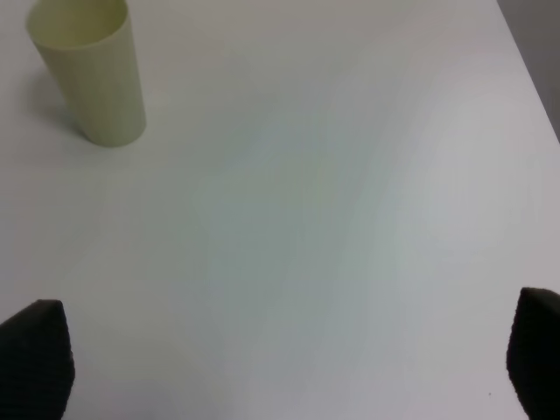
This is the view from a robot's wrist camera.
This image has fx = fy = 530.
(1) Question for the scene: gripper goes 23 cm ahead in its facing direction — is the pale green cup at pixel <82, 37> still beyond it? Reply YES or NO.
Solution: YES
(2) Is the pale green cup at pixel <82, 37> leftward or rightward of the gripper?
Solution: left
